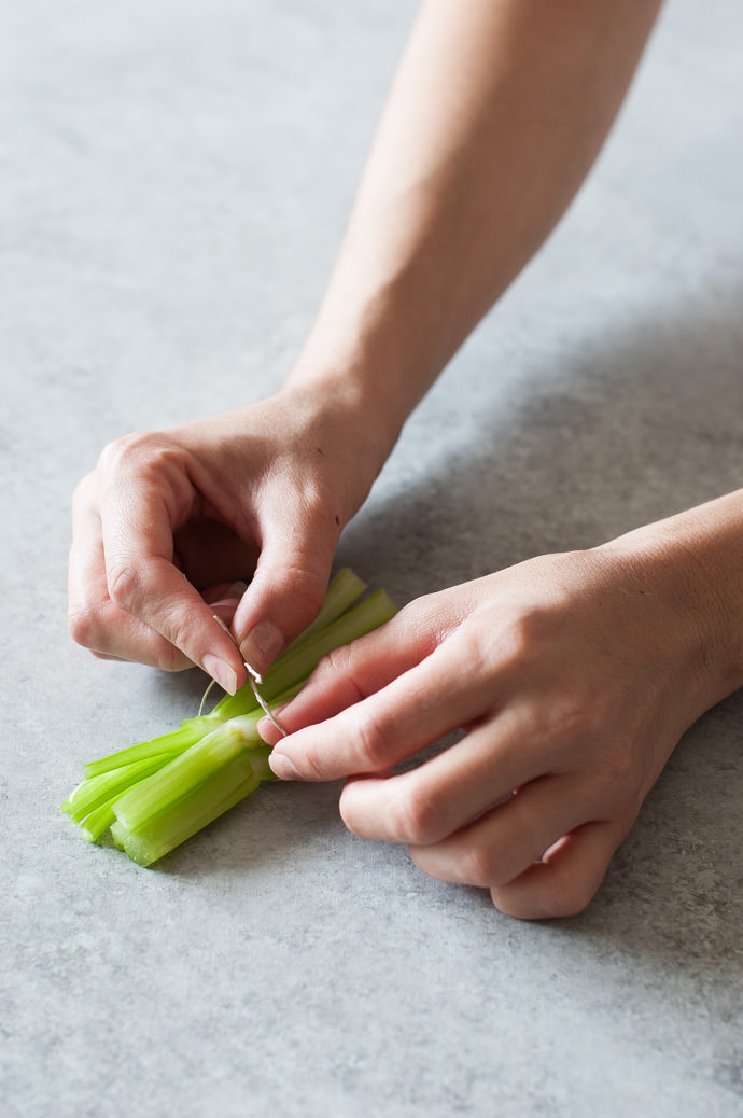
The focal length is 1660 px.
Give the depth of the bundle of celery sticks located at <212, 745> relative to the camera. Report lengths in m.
0.497 meters

